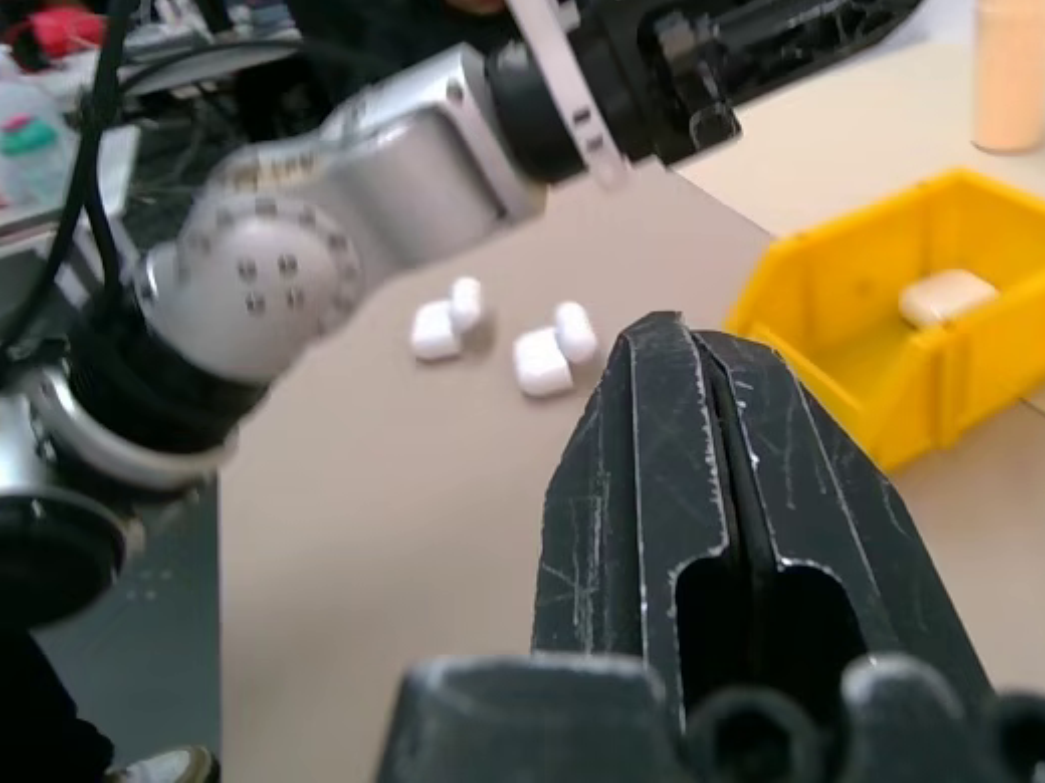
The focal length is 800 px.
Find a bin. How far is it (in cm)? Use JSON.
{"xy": [907, 386], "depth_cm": 33.1}
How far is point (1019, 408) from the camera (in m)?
0.39
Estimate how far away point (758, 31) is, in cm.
23.5
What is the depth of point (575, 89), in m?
0.24
